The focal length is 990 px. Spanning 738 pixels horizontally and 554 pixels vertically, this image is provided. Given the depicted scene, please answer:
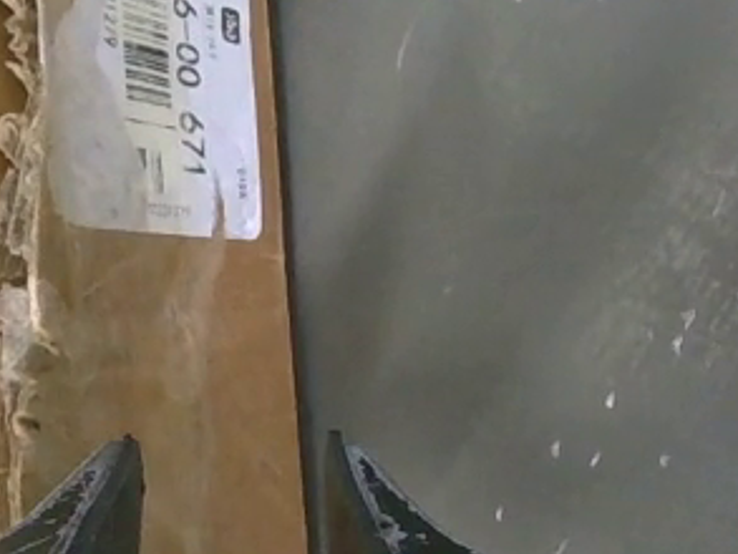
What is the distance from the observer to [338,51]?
196 mm

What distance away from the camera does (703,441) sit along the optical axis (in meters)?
0.160

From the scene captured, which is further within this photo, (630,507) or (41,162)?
(630,507)

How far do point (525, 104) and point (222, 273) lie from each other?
0.061m

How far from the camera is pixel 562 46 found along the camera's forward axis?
0.174 metres

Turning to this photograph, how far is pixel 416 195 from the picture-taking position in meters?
0.187

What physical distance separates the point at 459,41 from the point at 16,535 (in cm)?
12.2

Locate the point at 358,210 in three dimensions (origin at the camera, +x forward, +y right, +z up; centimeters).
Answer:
(19.2, -0.2, 1.3)

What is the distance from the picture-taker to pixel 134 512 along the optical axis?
0.130 metres

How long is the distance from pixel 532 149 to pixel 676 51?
0.089ft

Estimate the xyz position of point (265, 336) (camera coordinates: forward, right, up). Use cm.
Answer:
(18.7, -2.0, -1.1)

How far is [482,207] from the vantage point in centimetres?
18.0

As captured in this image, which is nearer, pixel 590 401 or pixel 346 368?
pixel 590 401

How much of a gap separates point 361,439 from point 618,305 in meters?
0.055

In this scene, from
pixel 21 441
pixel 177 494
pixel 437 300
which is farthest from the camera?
pixel 437 300

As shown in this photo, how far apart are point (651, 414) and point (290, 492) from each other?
0.067 m

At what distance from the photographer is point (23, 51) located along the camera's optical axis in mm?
143

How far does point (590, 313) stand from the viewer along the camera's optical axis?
170 mm

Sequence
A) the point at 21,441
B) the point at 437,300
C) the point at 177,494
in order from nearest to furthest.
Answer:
the point at 21,441
the point at 177,494
the point at 437,300

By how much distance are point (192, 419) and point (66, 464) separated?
3.0 cm

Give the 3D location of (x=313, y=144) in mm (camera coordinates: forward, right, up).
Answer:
(198, -11, 26)

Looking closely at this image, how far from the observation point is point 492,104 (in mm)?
180
